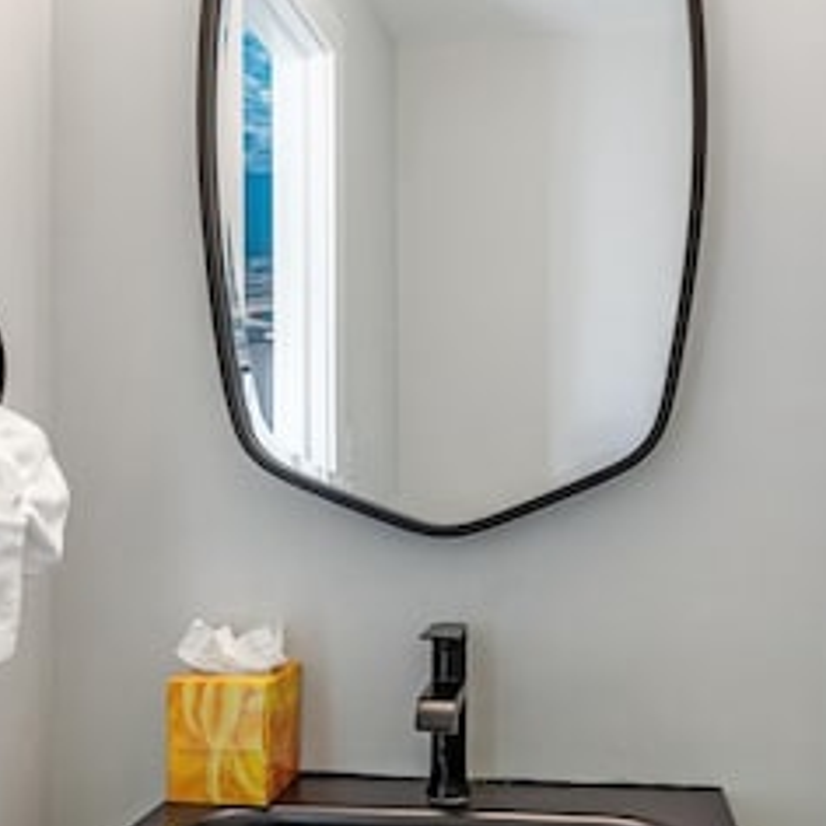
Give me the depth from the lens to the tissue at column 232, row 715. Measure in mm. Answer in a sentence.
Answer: The tissue at column 232, row 715 is at a depth of 1113 mm.
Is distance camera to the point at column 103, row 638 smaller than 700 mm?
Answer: no
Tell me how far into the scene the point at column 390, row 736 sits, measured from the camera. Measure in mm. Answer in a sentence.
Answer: The z-distance from the camera to the point at column 390, row 736 is 1184 mm.
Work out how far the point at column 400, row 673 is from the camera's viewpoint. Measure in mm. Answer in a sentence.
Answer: From where the picture was taken, the point at column 400, row 673 is about 1183 mm away.
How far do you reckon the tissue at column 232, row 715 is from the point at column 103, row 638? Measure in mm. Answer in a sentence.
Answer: The actual distance between the tissue at column 232, row 715 and the point at column 103, row 638 is close to 188 mm.
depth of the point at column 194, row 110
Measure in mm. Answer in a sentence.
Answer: The point at column 194, row 110 lies at roughly 1225 mm from the camera.
